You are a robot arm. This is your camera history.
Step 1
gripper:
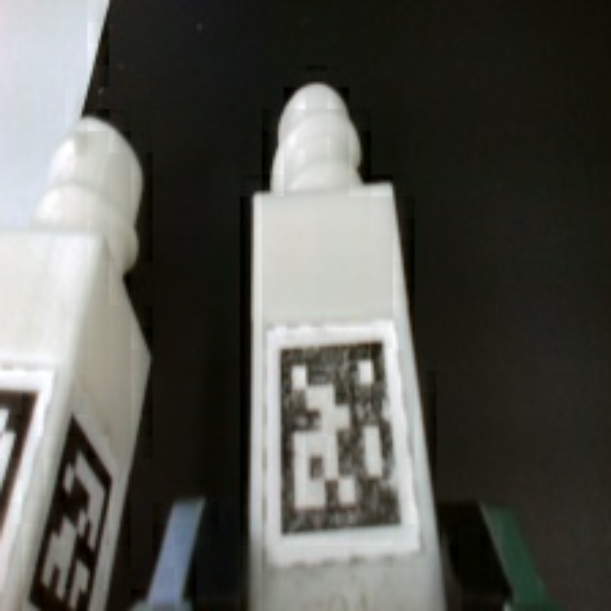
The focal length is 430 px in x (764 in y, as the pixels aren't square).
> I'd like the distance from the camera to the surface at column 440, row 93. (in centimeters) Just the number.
14.0
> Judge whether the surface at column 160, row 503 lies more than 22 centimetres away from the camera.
no
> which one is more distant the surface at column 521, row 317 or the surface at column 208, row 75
surface at column 208, row 75
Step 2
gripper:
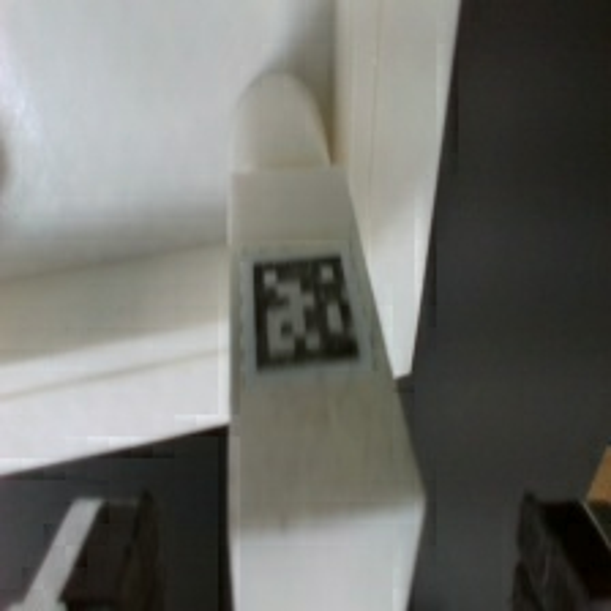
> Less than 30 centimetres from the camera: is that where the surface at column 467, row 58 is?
yes
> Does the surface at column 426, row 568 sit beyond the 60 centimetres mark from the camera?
no
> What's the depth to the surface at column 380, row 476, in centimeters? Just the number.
7.6
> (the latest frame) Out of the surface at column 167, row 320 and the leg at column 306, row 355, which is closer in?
leg at column 306, row 355
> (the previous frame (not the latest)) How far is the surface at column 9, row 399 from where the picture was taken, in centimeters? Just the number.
7.0
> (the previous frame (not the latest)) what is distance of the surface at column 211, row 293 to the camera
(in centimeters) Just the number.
11.7
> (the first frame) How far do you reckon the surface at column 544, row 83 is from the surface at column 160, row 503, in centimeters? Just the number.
13.5
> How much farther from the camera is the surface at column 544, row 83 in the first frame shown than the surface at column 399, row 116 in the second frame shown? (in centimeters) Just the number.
2.4
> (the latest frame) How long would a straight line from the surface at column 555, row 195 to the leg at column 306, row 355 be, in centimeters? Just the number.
13.5
